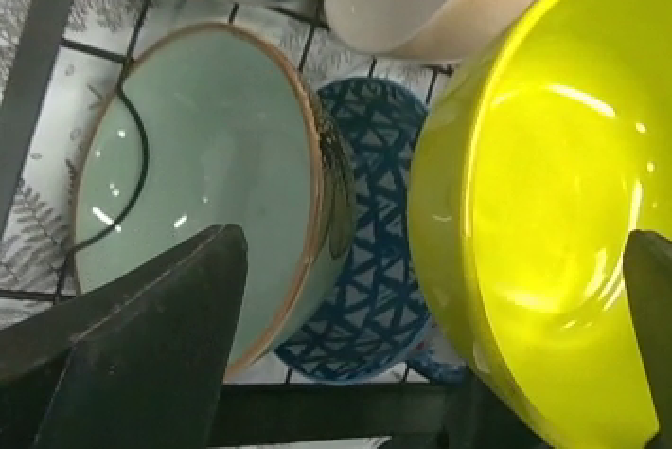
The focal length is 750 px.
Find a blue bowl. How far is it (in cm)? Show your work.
Location: (364, 330)
Edge pixels: (345, 381), (393, 82)
Size in pixels = √((393 - 345)² + (381 - 82)²) = 303 px
Real size ≈ 11.3 cm
Distance = focal length × real size / size in pixels = 750 × 11.3 / 303 = 28.0 cm
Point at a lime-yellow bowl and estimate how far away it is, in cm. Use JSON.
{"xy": [633, 107], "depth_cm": 20.8}
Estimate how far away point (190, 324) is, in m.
0.117
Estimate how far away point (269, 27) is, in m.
0.326
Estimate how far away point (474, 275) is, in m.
0.142
